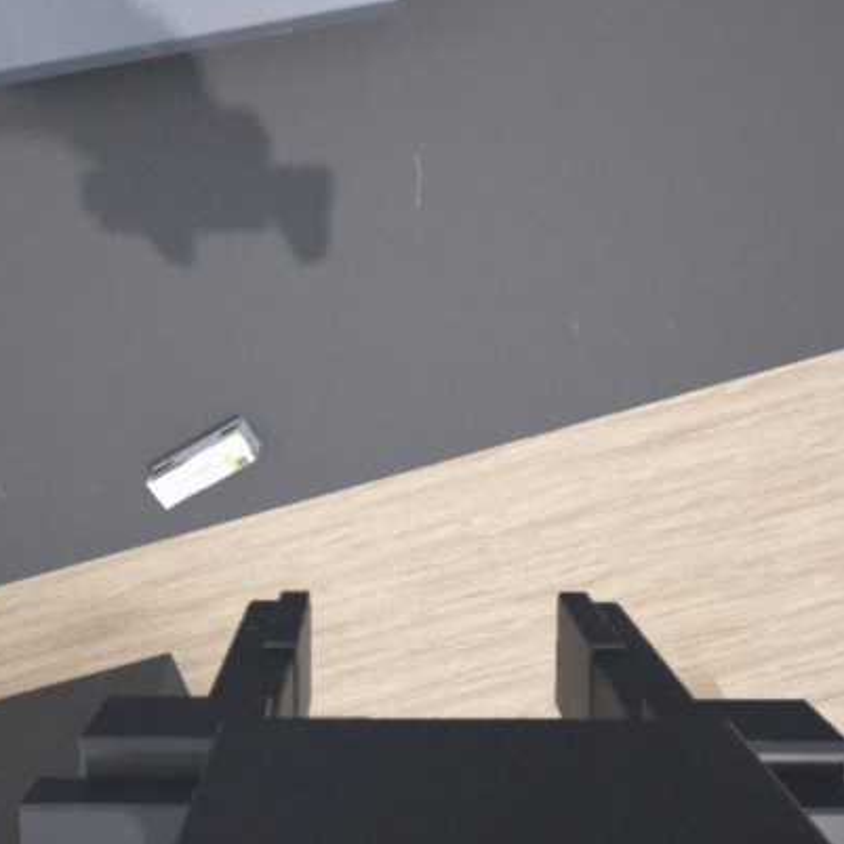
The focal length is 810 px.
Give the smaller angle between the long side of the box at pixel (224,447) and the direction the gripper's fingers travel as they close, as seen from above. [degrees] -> 30 degrees
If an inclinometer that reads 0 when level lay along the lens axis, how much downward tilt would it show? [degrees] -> 66 degrees
